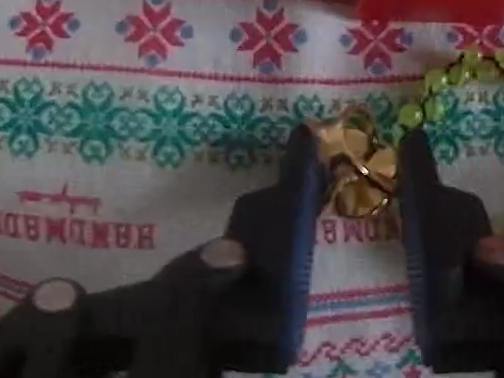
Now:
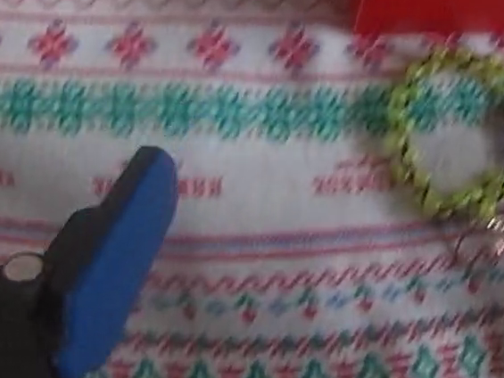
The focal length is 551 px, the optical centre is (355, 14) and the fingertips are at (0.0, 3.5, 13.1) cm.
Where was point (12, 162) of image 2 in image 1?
out of view
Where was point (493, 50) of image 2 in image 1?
out of view
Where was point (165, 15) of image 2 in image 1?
out of view
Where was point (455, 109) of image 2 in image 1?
[485, 133]
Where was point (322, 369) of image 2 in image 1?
out of view
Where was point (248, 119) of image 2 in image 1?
[196, 139]
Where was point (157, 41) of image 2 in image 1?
[78, 20]
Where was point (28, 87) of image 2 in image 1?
out of view
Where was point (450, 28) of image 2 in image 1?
[490, 19]
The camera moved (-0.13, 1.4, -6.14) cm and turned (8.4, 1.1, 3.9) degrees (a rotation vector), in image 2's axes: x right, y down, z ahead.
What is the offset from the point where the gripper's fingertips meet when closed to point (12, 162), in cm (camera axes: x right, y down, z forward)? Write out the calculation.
In image 1: out of view, so can't triangulate
Estimated depth ≈ 15.0 cm
Right of the camera ≈ -11.2 cm
Down from the camera ≈ 4.9 cm
Offset = (right, down, depth) - fingertips = (-11.2, 4.9, 15.0) - (0.0, 3.5, 13.1) = (-11.2, 1.4, 1.9) cm
Between the fingers? no
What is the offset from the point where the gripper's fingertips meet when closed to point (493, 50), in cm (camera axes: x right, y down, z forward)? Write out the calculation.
In image 1: out of view, so can't triangulate
Estimated depth ≈ 20.8 cm
Right of the camera ≈ 5.4 cm
Down from the camera ≈ 1.4 cm
Offset = (right, down, depth) - fingertips = (5.4, 1.4, 20.8) - (0.0, 3.5, 13.1) = (5.4, -2.1, 7.7) cm
Between the fingers? no
